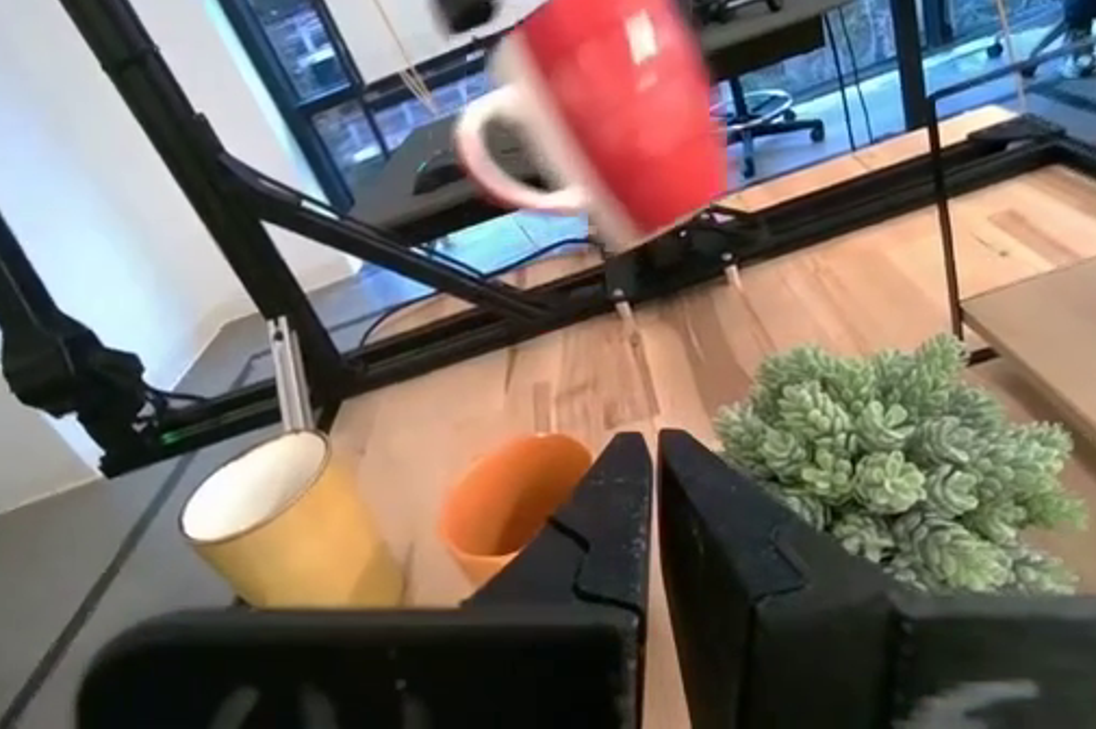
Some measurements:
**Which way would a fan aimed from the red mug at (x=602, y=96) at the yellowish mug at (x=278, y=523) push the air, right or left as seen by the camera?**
Left

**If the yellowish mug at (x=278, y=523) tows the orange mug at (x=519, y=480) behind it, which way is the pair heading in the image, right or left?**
Left

